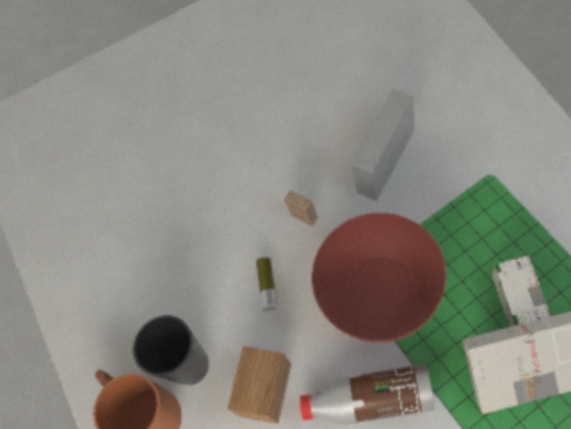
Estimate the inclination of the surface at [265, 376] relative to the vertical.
89 degrees
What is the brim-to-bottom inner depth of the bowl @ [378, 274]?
7.2 cm
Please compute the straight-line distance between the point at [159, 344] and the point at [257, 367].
13.1 cm
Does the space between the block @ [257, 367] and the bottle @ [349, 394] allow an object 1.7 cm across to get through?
yes
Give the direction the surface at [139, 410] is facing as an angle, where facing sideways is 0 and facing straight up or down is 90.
89 degrees
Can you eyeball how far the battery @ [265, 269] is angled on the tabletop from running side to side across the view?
82 degrees
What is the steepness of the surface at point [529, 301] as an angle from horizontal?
0 degrees
